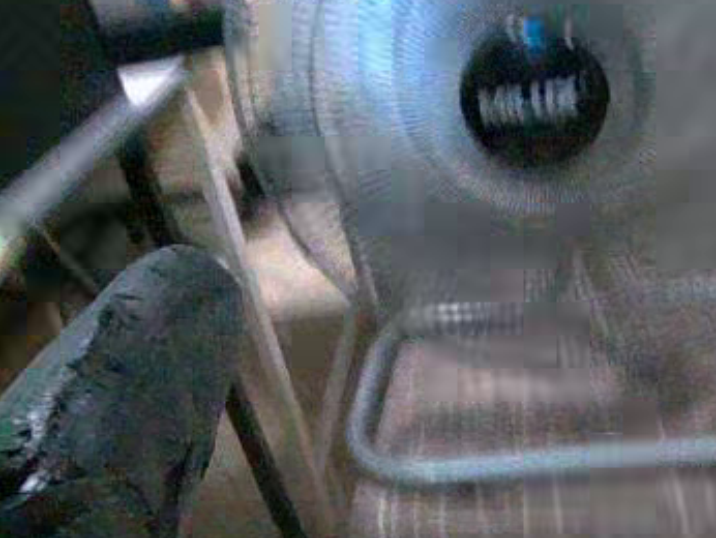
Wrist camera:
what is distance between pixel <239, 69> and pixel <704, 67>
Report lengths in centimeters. About 29.4 cm, straight-line.
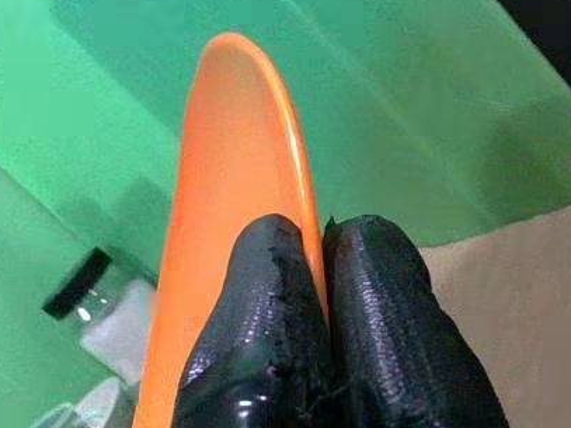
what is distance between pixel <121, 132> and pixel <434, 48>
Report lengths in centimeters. About 30.3 cm, straight-line.
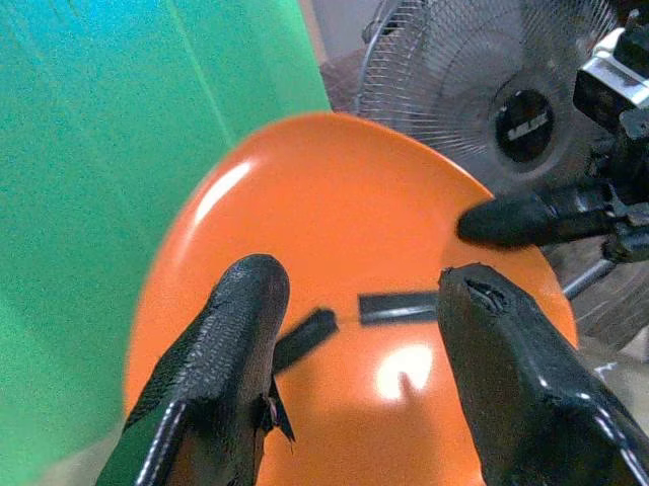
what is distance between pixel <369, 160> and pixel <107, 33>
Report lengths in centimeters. About 18.3 cm, straight-line.
